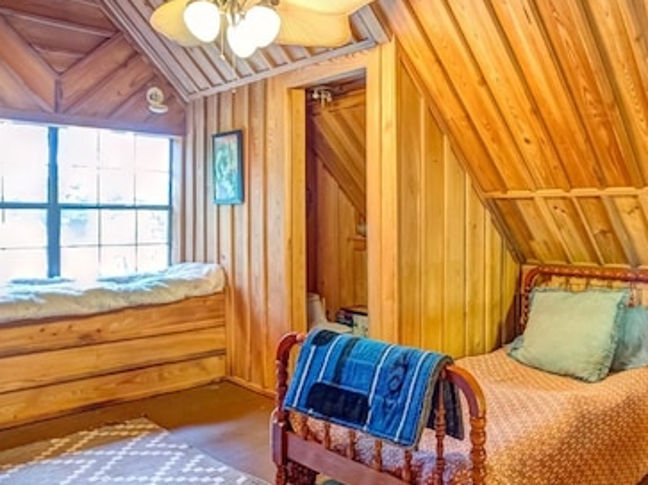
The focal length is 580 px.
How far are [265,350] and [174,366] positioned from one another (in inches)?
27.5

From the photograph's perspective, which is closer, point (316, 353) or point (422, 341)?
point (316, 353)

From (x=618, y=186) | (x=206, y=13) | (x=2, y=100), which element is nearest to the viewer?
(x=206, y=13)

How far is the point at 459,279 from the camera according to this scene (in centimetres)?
351

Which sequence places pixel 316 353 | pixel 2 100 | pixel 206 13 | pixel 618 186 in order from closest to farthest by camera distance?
1. pixel 206 13
2. pixel 316 353
3. pixel 618 186
4. pixel 2 100

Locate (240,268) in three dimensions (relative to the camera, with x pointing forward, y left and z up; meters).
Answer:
(4.49, 0.62, -0.20)

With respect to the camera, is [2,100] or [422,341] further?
[2,100]

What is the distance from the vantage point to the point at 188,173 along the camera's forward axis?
5131 mm

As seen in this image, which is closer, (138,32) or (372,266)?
(372,266)

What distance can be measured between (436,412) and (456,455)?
176mm

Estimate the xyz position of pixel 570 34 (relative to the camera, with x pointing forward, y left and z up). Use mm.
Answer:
(2404, -1075, 905)

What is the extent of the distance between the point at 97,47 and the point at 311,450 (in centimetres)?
386

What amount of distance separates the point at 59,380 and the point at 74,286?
25.4 inches

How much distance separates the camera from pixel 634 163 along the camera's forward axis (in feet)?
9.10

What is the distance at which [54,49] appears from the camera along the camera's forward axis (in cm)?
467

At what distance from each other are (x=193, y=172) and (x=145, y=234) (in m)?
0.75

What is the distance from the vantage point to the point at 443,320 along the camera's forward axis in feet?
11.2

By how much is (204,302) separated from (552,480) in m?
3.04

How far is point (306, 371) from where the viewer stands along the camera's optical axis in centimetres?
242

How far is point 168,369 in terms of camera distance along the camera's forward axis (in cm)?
434

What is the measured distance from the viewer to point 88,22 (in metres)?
4.81

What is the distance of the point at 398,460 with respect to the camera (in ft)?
6.98

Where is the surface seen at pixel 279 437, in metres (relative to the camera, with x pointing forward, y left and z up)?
(2.64, 0.19, -0.88)
